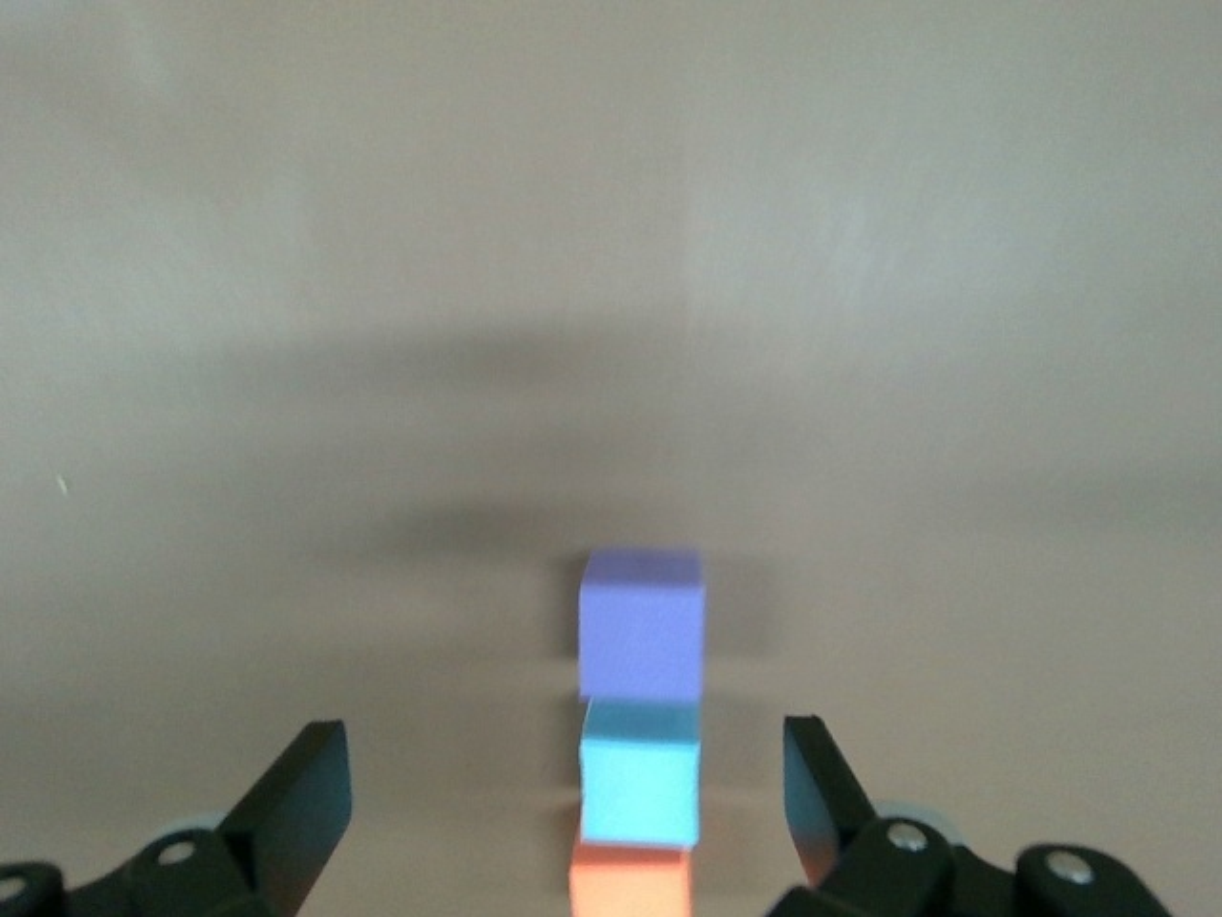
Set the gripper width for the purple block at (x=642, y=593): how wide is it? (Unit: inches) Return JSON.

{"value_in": 2.4}

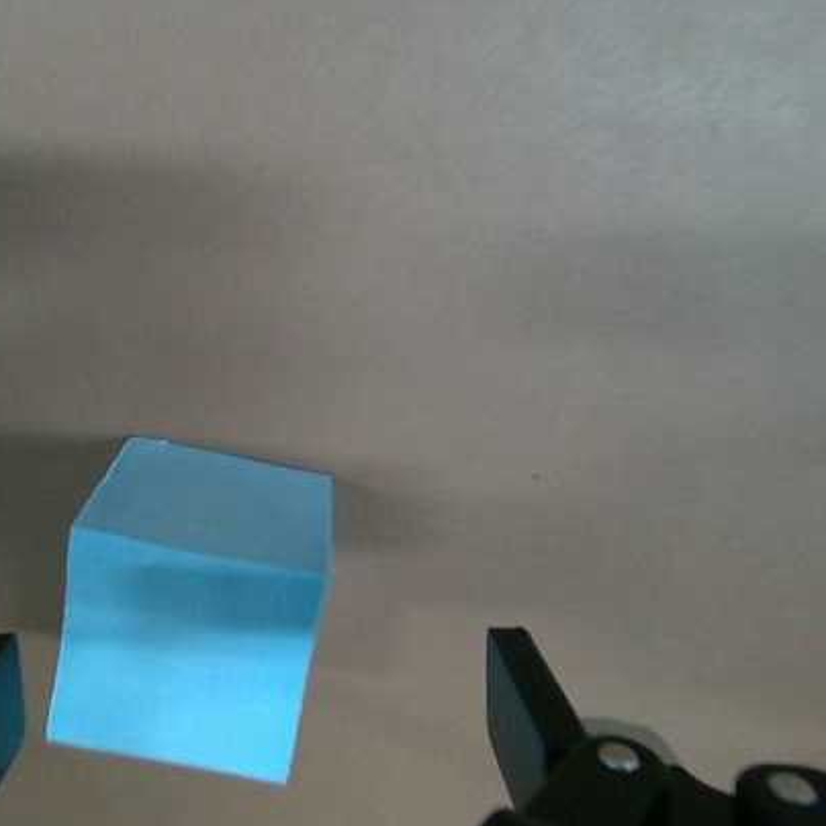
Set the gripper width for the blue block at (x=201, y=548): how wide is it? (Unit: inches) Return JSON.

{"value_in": 2.3}

